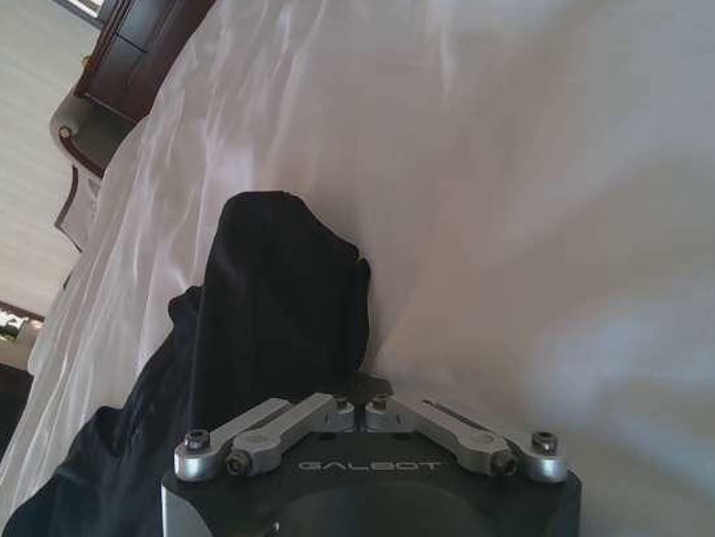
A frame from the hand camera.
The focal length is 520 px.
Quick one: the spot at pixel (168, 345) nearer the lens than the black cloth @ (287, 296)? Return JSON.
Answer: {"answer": false}
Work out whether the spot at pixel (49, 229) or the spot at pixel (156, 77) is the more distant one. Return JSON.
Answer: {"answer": "spot at pixel (49, 229)"}
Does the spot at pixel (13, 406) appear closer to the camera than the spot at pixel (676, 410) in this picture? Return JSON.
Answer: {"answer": false}
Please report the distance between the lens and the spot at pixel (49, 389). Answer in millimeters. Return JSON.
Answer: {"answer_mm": 677}
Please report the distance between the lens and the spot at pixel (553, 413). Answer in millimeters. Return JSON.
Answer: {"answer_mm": 137}
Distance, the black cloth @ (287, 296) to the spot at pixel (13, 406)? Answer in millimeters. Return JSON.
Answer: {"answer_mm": 4995}
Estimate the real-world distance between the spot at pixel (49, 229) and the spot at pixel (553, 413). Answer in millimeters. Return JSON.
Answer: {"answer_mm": 4089}
